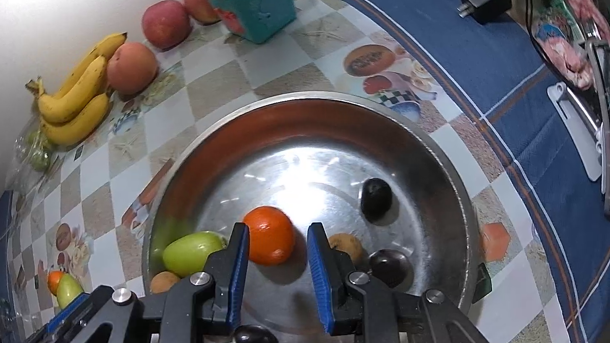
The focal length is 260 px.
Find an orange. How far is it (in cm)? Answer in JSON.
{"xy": [271, 229], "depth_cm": 15.5}
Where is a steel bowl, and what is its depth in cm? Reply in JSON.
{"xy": [301, 153], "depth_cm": 20.6}
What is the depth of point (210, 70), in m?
0.282
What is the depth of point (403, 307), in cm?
6.5
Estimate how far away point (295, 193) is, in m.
0.198
